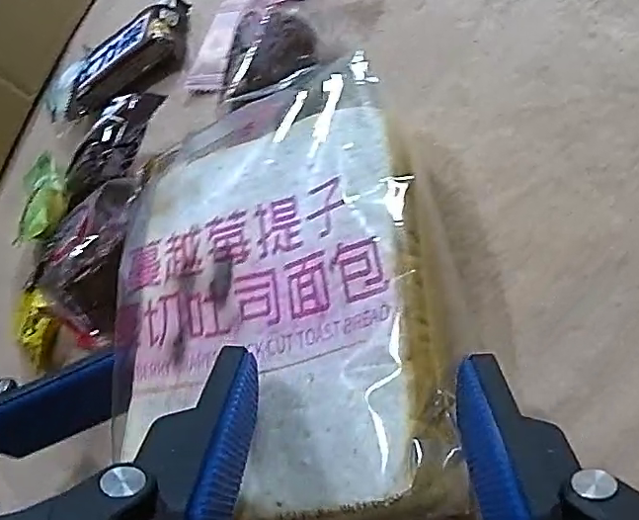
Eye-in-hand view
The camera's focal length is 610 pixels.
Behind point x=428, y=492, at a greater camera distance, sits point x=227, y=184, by 40 mm.
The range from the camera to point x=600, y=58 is 154 mm.
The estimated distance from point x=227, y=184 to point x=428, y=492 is 90 mm.
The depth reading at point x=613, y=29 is 155 mm.
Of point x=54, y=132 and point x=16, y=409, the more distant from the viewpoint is point x=54, y=132.
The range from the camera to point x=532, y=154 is 158 mm.
